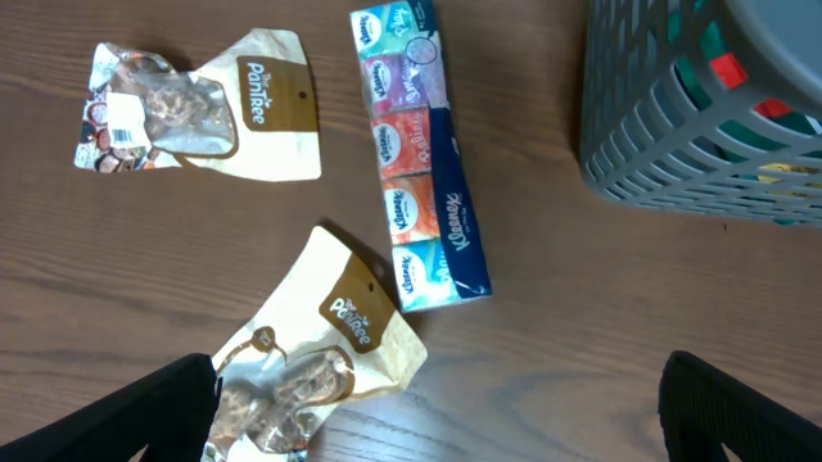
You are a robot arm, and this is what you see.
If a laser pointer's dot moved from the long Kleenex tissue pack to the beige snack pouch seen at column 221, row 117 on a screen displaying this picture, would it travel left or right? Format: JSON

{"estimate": "left"}

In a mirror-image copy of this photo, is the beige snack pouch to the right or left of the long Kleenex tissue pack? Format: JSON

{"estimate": "right"}

